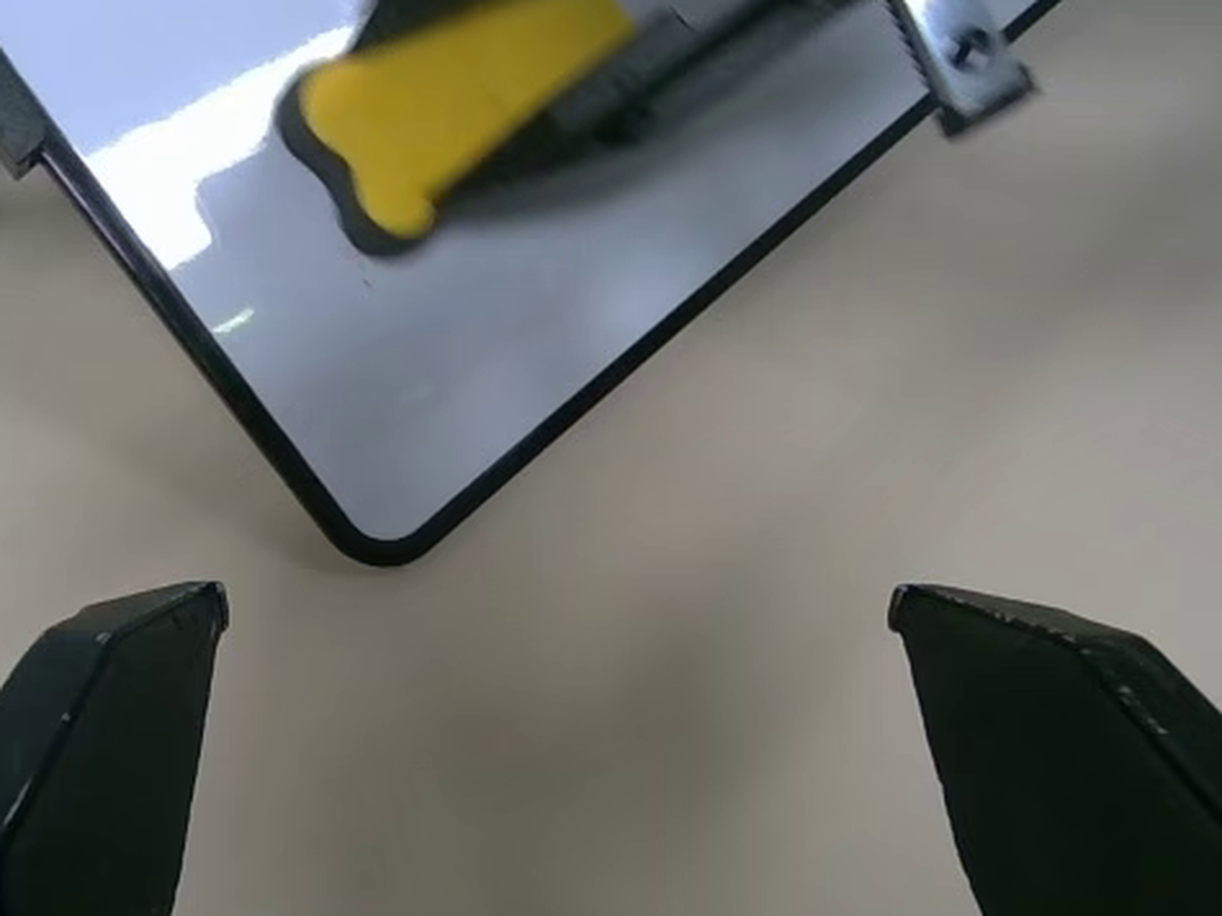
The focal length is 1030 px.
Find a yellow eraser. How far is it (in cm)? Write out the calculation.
Position in the image: (392, 122)
Edge pixels: (320, 179), (625, 14)
Size in the image = sqrt((625 - 320)**2 + (179 - 14)**2) = 347 px
Actual size ~ 6.3 cm
Distance from the camera = focal length * actual size / size in the image = 1030 * 6.3 / 347 = 18.7 cm
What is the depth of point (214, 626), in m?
0.104
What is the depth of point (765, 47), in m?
0.171
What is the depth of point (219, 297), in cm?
17.1
